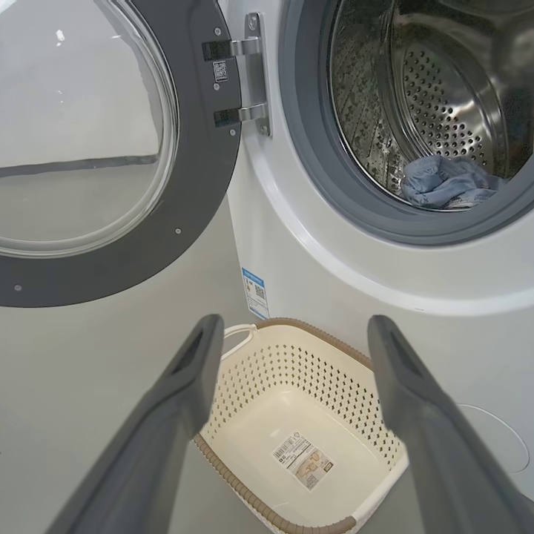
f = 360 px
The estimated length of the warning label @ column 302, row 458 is 6.9 cm.
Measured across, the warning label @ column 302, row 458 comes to 4.7 cm.
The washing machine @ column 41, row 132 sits 33.4 cm from the camera.
